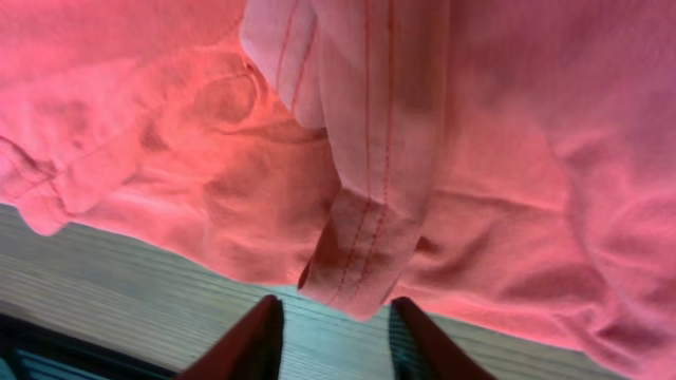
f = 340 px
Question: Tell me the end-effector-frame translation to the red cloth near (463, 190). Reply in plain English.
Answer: Using the gripper's own axes, the move from the fingertips to the red cloth near (463, 190) is 4.7 centimetres to the right, 1.8 centimetres up and 4.3 centimetres forward.

